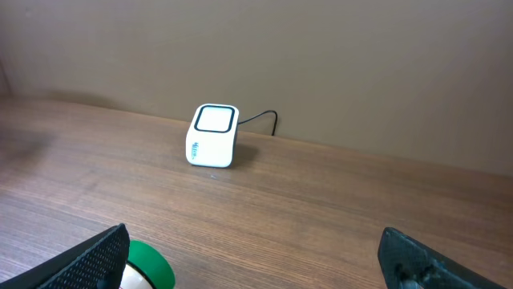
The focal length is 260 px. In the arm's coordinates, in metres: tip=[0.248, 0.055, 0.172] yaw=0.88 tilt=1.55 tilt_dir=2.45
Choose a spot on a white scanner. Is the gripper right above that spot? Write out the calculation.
White scanner: pixel (211, 139)
Where the gripper would land: below the image
Offset right in the image ≈ -0.072 m
Offset up in the image ≈ 0.366 m
Image right, in the arm's axes = (cos(yaw), sin(yaw)) = (cos(0.88), sin(0.88)) = (0.637, 0.771)
Image up, in the arm's axes = (-sin(yaw), cos(yaw)) = (-0.771, 0.637)
Move = offset right × image right + offset up × image up = -0.072 × (0.637, 0.771) + 0.366 × (-0.771, 0.637) = (-0.328, 0.178) m
Target = tip + move = (0.248, 0.055) + (-0.328, 0.178) = (-0.080, 0.233) m
Length of the move = √((-0.328)² + 0.178²) = 0.373 m
Lined up (within 0.02 m)? 0.373 ≥ 0.02, so no
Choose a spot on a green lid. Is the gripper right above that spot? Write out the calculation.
Green lid: pixel (147, 259)
Where the gripper would land: below the image
Offset right in the image ≈ -0.088 m
Offset up in the image ≈ 0.092 m
Image right, in the arm's axes = (cos(yaw), sin(yaw)) = (cos(0.88), sin(0.88)) = (0.637, 0.771)
Image up, in the arm's axes = (-sin(yaw), cos(yaw)) = (-0.771, 0.637)
Move = offset right × image right + offset up × image up = -0.088 × (0.637, 0.771) + 0.092 × (-0.771, 0.637) = (-0.127, -0.009) m
Target = tip + move = (0.248, 0.055) + (-0.127, -0.009) = (0.121, 0.046) m
Length of the move = √((-0.127)² + (-0.009)²) = 0.127 m
Lined up (within 0.02 m)? 0.127 ≥ 0.02, so no
